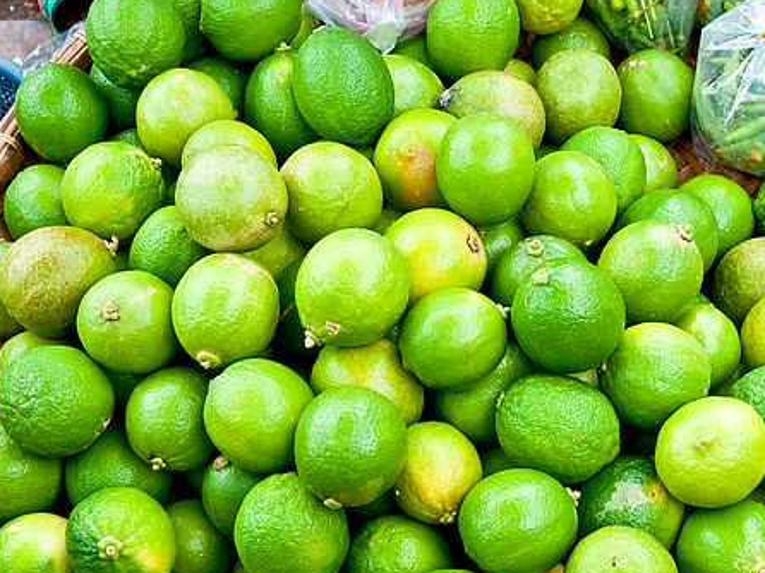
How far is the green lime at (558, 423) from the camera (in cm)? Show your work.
Opposite edges: (494, 428), (621, 428)
Real size ≈ 4.9 cm
Size in the image = 621 − 494 = 127 px
Focal length ≈ 1680 px
Depth = focal length × real size / size in the image = 1680 × 4.9 / 127 = 64.8 cm
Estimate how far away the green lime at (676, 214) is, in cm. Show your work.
Opposite edges: (623, 213), (717, 257)
Real size ≈ 4.4 cm
Size in the image = √((717 − 623)² + (257 − 213)²) = 104 px
Depth = focal length × real size / size in the image = 1680 × 4.4 / 104 = 71.1 cm
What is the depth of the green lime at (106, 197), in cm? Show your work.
Opposite edges: (60, 190), (165, 190)
Real size ≈ 4.3 cm
Size in the image = 165 − 60 = 105 px
Depth = focal length × real size / size in the image = 1680 × 4.3 / 105 = 68.8 cm
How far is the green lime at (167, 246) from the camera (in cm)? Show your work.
Opposite edges: (180, 217), (130, 268)
Real size ≈ 2.9 cm
Size in the image = √((180 − 130)² + (268 − 217)²) = 71 px
Depth = focal length × real size / size in the image = 1680 × 2.9 / 71 = 68.6 cm
